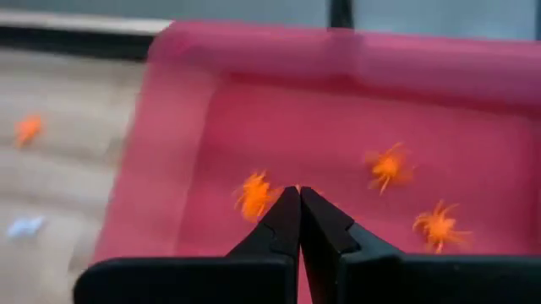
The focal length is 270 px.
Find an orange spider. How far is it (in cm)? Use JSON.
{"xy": [438, 225], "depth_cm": 17.4}
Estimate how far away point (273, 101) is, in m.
0.212
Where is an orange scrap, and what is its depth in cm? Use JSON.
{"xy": [29, 127], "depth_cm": 25.2}
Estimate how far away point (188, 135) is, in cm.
21.5
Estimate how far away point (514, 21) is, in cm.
19.5
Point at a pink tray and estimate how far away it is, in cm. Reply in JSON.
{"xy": [279, 100], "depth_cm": 21.1}
